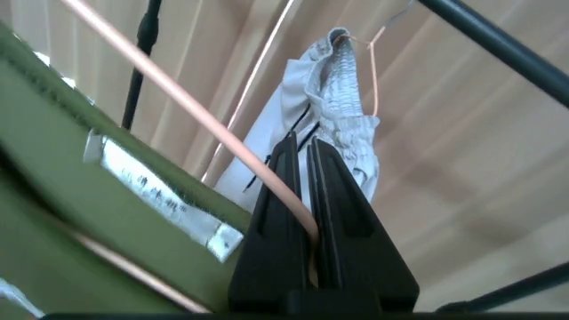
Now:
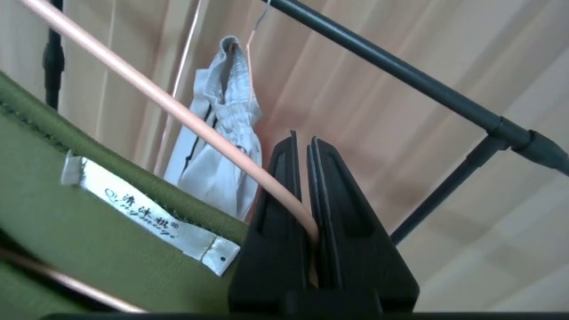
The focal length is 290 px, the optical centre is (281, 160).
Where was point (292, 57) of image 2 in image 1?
[393, 56]
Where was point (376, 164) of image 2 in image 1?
[463, 190]
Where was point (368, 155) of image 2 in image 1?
[456, 179]
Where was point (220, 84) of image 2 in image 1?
[320, 80]
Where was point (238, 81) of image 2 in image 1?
[342, 80]
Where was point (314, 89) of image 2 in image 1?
[410, 96]
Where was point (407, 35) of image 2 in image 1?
[554, 46]
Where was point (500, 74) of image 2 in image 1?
out of view
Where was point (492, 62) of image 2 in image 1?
out of view
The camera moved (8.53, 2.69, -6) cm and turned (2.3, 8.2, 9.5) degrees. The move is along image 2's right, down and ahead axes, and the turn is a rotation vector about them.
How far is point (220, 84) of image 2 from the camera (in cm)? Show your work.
Same point in image 1: (320, 80)
Lens distortion: small
With the camera's turn undone = (320, 80) rotated by (-2.3, -8.2, -9.5) degrees = (266, 91)
Parallax in x = 266 - 220 = 46 px
Pixels from centre = 266 - 281 = -15 px
Depth = (focal length × move right - pixels from centre × move ahead) / parallax = (290 × 8.53 - (-15) × (-6)) / 46 = (2473.7 - 90) / 46 = 2383.7 / 46 = 51.8 cm
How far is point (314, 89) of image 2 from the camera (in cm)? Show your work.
Same point in image 1: (410, 96)
Lens distortion: small
With the camera's turn undone = (410, 96) rotated by (-2.3, -8.2, -9.5) degrees = (352, 95)
Parallax in x = 352 - 314 = 38 px
Pixels from centre = 352 - 281 = 71 px
Depth = (focal length × move right - pixels from centre × move ahead) / parallax = (290 × 8.53 - 71 × (-6)) / 38 = (2473.7 - (-426)) / 38 = 2899.7 / 38 = 76.3 cm
